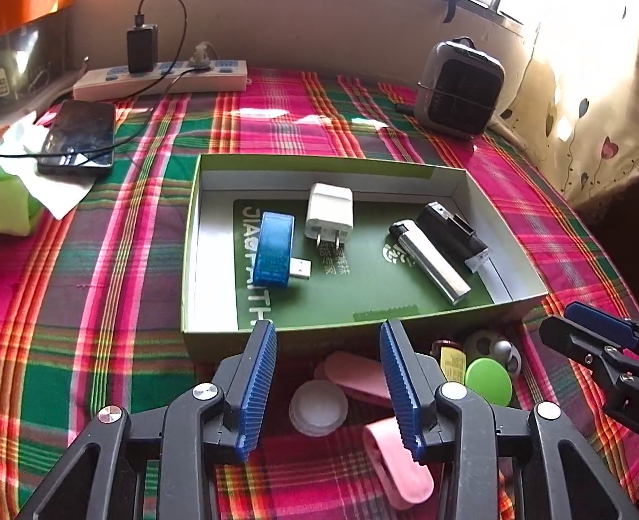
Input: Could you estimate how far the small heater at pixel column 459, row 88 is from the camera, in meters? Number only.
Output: 0.370
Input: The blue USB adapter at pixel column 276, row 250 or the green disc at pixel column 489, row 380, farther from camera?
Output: blue USB adapter
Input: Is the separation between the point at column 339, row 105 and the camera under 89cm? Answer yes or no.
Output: yes
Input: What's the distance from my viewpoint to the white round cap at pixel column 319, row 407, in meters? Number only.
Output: 0.146
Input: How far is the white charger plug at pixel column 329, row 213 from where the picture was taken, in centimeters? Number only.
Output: 22.9
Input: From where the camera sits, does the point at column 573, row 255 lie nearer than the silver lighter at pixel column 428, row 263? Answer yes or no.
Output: no
